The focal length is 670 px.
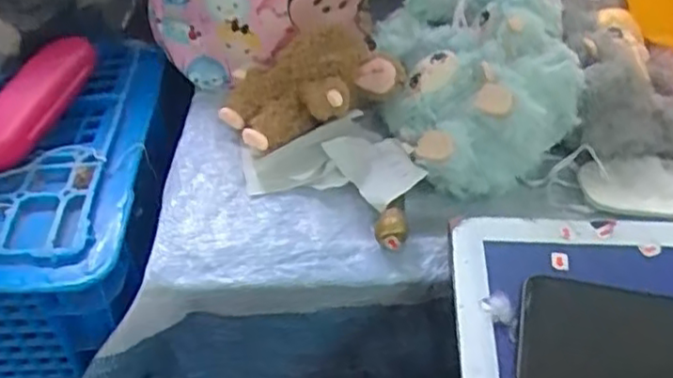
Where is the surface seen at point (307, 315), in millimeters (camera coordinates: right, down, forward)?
(-19, 84, 450)

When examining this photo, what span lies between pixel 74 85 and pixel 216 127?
0.397ft

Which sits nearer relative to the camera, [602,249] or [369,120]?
[602,249]

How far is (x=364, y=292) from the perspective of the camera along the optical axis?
439 mm

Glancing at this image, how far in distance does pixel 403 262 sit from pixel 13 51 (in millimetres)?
378

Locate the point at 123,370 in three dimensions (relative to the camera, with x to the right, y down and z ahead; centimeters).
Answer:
(-15.1, 12.9, 47.9)

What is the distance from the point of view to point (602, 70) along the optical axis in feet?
1.535

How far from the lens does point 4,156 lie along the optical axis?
20.83 inches

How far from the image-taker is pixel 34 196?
47.3cm

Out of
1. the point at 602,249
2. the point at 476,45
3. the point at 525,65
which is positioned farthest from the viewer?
the point at 476,45

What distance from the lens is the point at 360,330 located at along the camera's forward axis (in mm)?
467

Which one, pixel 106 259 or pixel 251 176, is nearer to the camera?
pixel 106 259

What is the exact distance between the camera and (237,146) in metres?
0.511

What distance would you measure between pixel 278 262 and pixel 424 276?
9.5cm

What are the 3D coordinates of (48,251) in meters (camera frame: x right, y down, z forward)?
(-0.192, 0.042, 0.448)

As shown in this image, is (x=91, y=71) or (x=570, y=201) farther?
(x=91, y=71)

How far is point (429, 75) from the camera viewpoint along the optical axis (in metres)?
0.506

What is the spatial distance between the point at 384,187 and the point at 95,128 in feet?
0.800

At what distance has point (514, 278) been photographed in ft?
1.273

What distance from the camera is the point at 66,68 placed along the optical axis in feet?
1.729

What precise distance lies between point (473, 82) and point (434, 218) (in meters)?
0.104

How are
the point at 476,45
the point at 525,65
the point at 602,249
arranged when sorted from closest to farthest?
the point at 602,249 < the point at 525,65 < the point at 476,45

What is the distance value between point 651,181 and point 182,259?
1.060ft
